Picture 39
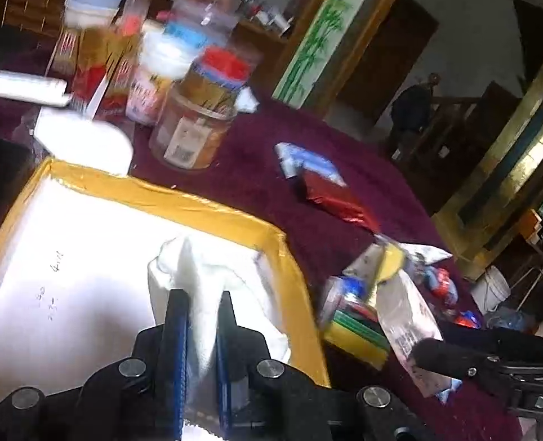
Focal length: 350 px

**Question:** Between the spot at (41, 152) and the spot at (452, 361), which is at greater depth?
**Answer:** the spot at (41, 152)

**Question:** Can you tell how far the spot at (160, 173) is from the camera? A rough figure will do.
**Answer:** 37 cm

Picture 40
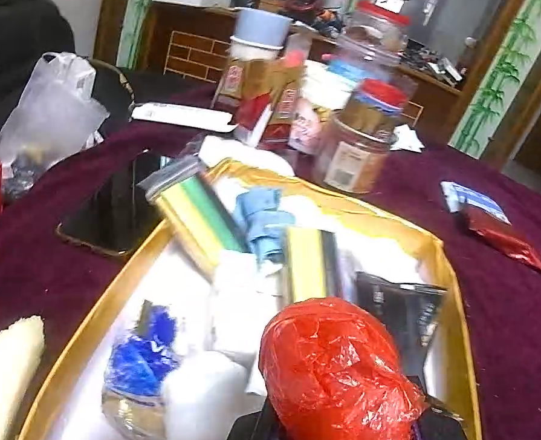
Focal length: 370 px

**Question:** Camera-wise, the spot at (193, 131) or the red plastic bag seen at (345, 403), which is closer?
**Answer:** the red plastic bag seen at (345, 403)

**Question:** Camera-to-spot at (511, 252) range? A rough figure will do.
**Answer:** 45 cm

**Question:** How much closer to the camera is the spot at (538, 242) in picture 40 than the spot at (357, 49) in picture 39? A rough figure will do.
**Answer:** 75 cm

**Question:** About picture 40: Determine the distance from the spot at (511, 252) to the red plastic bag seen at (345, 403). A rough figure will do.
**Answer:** 49 cm

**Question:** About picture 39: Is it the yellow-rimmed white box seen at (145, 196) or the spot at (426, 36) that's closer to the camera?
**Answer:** the yellow-rimmed white box seen at (145, 196)

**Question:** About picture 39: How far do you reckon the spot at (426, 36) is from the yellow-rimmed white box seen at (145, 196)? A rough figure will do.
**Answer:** 530 cm

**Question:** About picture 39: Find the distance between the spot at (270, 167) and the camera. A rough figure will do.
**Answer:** 52 cm

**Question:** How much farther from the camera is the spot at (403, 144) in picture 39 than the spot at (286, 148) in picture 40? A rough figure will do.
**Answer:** 304 cm

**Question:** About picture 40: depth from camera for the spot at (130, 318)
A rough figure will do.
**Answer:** 22 cm

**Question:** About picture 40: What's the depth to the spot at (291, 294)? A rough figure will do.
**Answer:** 25 cm

